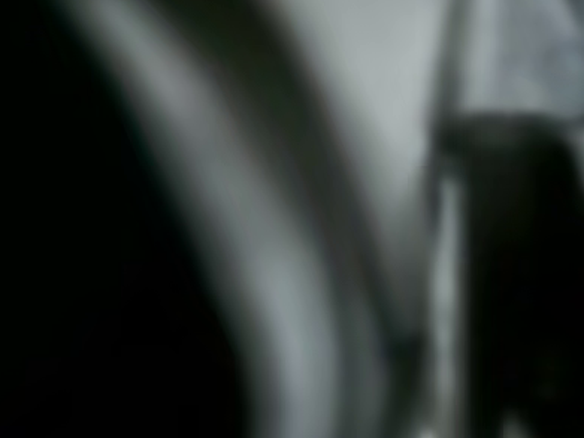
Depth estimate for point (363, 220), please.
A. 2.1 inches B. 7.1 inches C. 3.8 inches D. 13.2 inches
C. 3.8 inches
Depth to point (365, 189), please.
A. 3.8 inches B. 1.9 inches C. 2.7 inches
A. 3.8 inches
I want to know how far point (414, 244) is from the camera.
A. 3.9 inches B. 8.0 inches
A. 3.9 inches
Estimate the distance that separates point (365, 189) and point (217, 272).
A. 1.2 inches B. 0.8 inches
B. 0.8 inches
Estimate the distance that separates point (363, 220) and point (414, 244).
0.3 inches.
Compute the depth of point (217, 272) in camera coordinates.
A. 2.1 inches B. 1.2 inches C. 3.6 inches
C. 3.6 inches
